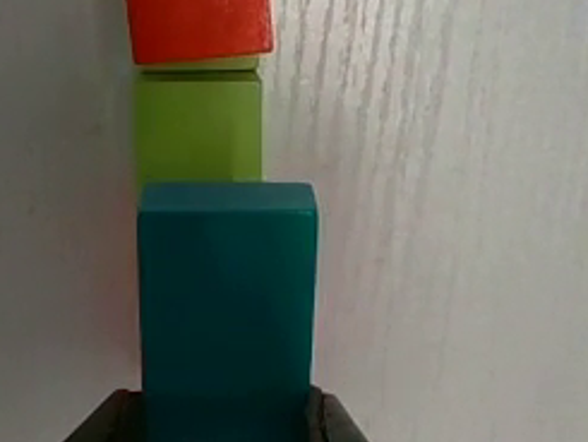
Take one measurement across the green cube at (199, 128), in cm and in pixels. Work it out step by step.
Actual size ≈ 2.4 cm
Edge pixels: (135, 131), (259, 127)
Size in pixels = √((259 - 135)² + (131 - 127)²) = 124 px
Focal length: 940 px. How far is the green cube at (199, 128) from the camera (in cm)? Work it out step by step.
Depth = focal length × actual size / size in pixels = 940 × 2.4 / 124 = 18.2 cm
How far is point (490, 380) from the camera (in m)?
0.235
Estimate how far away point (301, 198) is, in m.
0.135
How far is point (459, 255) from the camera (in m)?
0.222
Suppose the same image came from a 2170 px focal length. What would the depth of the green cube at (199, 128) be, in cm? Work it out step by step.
Depth = focal length × actual size / size in pixels = 2170 × 2.4 / 124 = 42.0 cm
